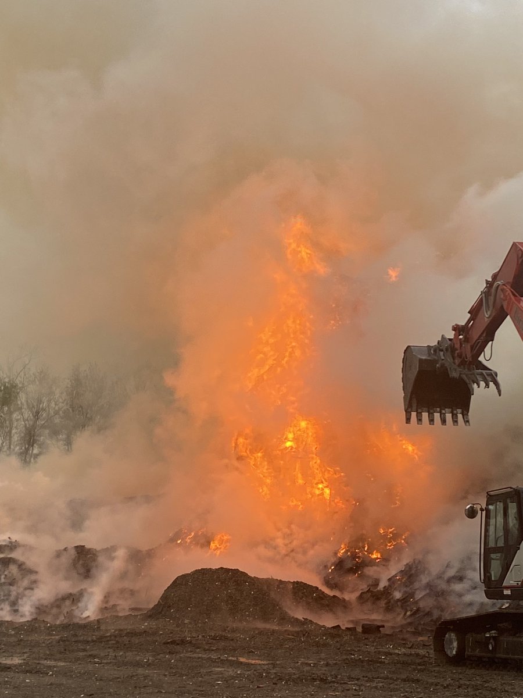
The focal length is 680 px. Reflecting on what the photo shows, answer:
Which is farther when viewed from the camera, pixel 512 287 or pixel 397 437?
pixel 397 437

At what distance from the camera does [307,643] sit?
17.0 meters

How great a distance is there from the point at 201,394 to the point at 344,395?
7549mm

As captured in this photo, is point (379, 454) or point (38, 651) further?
point (379, 454)

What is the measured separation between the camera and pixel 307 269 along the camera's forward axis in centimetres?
3147

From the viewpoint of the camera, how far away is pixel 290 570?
85.4ft

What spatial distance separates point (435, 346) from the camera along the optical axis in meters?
18.2

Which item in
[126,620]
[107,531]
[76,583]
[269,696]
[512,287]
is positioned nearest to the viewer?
[269,696]

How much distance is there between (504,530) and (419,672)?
3.47 metres

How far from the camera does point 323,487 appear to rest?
94.4 feet

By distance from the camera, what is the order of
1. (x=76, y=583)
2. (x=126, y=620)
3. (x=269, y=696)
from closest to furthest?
(x=269, y=696), (x=126, y=620), (x=76, y=583)

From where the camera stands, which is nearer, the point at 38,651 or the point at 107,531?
the point at 38,651

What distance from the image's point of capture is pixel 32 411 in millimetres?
56812

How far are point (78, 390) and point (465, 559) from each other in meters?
40.5

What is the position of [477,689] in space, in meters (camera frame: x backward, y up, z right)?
(-11.41, -5.75, 3.66)

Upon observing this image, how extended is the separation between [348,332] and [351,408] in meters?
3.45

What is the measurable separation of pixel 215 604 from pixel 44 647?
230 inches

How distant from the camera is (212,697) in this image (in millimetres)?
10609

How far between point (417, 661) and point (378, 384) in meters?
15.2

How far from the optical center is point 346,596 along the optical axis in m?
24.5

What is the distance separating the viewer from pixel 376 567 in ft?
82.8

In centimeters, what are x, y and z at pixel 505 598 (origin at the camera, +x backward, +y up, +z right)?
(-1409, -521, 510)

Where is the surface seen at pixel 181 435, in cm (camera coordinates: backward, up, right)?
(-3719, -475, -443)
